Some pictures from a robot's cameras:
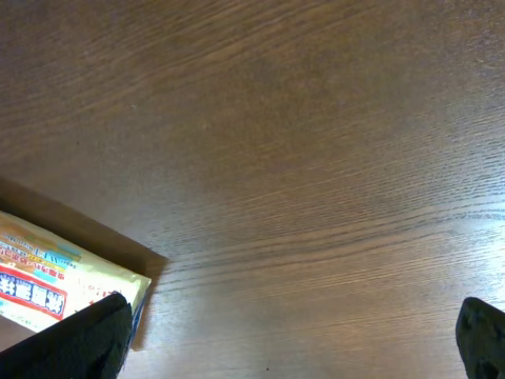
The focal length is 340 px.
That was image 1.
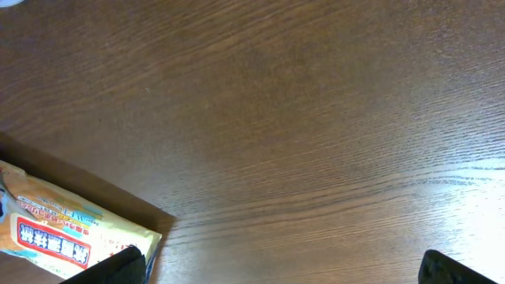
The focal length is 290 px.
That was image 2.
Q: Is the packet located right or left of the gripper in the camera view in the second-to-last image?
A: Left.
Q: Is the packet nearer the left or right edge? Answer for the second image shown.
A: Left.
